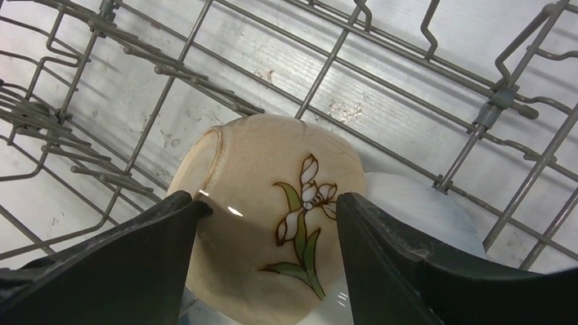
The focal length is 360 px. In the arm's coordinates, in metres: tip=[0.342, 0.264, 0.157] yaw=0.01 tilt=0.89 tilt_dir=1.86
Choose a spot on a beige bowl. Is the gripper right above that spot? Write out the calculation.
Beige bowl: pixel (271, 221)
Where the gripper would land: (264, 198)
Offset right in the picture ≈ 0.005 m
Offset up in the picture ≈ -0.008 m
Picture right, in the arm's axes = (cos(yaw), sin(yaw)) = (cos(0.01), sin(0.01)) = (1.000, 0.010)
Picture up, in the arm's axes = (-sin(yaw), cos(yaw)) = (-0.010, 1.000)
Move = offset right × picture right + offset up × picture up = 0.005 × (1.000, 0.010) + (-0.008) × (-0.010, 1.000) = (0.005, -0.008) m
Goal = tip + move = (0.342, 0.264) + (0.005, -0.008) = (0.347, 0.256) m
Distance to move = √(0.005² + (-0.008)²) = 0.009 m
Lined up (within 0.02 m)? 0.009 < 0.02, so yes
